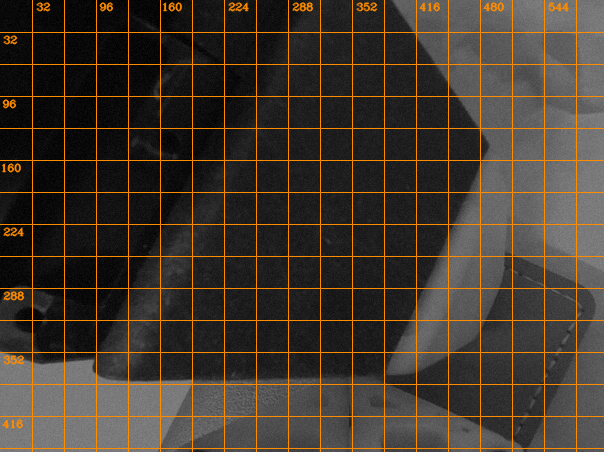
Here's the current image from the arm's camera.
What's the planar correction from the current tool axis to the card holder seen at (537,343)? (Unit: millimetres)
38 millimetres right / 13 millimetres up.
